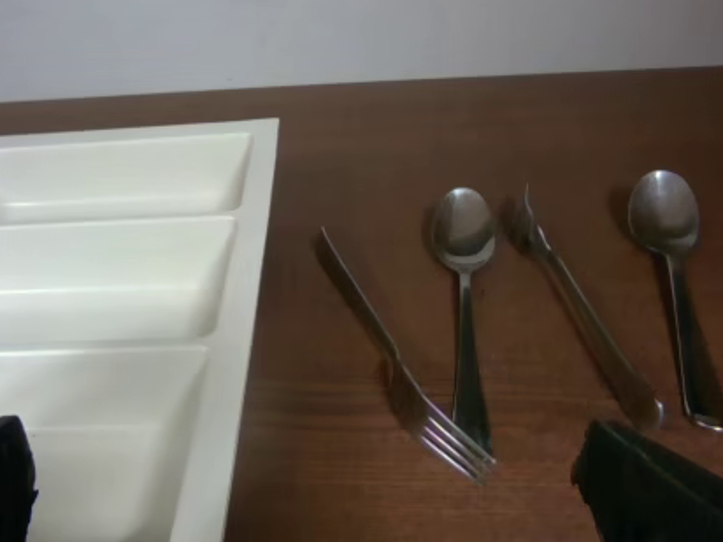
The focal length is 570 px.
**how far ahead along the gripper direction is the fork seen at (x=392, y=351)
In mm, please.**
Approx. 183 mm.

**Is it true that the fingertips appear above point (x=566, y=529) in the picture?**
Yes.

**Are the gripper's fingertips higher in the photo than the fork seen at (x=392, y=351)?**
No.

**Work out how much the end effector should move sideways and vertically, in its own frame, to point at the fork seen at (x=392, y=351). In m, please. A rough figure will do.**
Right: 0.05 m; down: 0.11 m.

